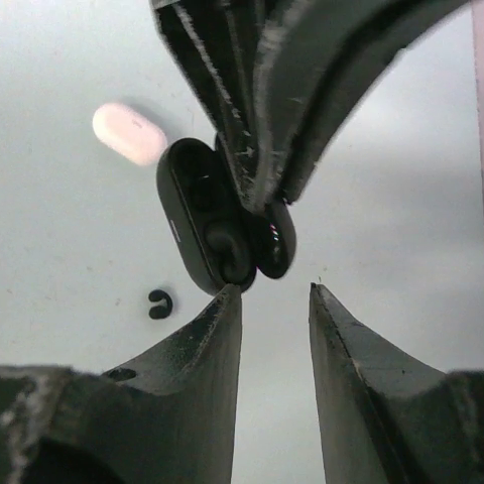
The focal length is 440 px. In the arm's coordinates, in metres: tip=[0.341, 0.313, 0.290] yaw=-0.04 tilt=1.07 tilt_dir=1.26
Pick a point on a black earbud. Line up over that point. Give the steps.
Black earbud: at (227, 253)
Spot straight below the gripper: (144, 296)
Error right in the picture ≈ -0.008 m (measured parallel to the ground, though from here the point appears right of the landing spot)
Error up in the picture ≈ 0.017 m
Picture right, in the arm's axes = (cos(yaw), sin(yaw)) = (cos(-0.04), sin(-0.04)) = (0.999, -0.040)
Picture up, in the arm's axes = (-sin(yaw), cos(yaw)) = (0.040, 0.999)
Move = error right * picture right + error up * picture up = -0.008 * (0.999, -0.040) + 0.017 * (0.040, 0.999) = (-0.007, 0.017) m
Target = tip + move = (0.341, 0.313) + (-0.007, 0.017) = (0.334, 0.330) m
Distance to move = sqrt((-0.007)^2 + 0.017^2) = 0.018 m
Lined up already (within 0.02 m)? 0.018 < 0.02, so yes
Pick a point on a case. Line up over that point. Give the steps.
Case: at (193, 207)
Spot straight below the gripper: (144, 296)
Error right in the picture ≈ -0.021 m (measured parallel to the ground, though from here the point appears right of the landing spot)
Error up in the picture ≈ 0.034 m
Picture right, in the arm's axes = (cos(yaw), sin(yaw)) = (cos(-0.04), sin(-0.04)) = (0.999, -0.040)
Picture up, in the arm's axes = (-sin(yaw), cos(yaw)) = (0.040, 0.999)
Move = error right * picture right + error up * picture up = -0.021 * (0.999, -0.040) + 0.034 * (0.040, 0.999) = (-0.020, 0.035) m
Target = tip + move = (0.341, 0.313) + (-0.020, 0.035) = (0.321, 0.348) m
Distance to move = sqrt((-0.020)^2 + 0.035^2) = 0.040 m
Lined up already (within 0.02 m)? 0.040 >= 0.02, so no
